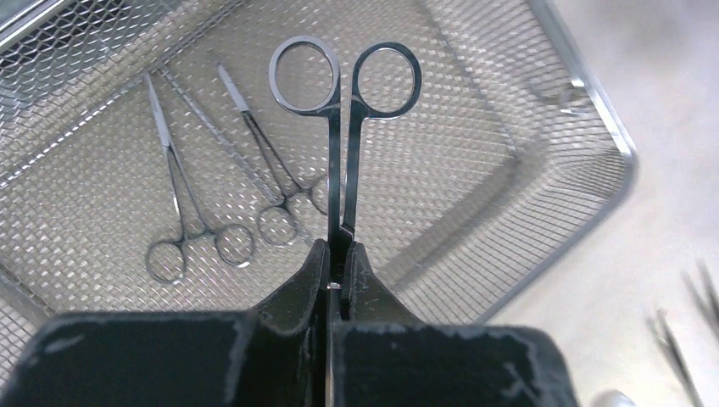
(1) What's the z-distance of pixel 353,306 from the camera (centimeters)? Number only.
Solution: 8.1
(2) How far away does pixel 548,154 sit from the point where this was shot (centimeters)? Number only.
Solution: 26.5
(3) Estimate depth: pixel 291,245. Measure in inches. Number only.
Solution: 9.6
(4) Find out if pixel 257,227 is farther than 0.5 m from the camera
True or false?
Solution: false
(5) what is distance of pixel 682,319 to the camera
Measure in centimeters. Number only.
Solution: 31.7
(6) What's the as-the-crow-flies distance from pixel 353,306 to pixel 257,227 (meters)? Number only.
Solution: 0.170
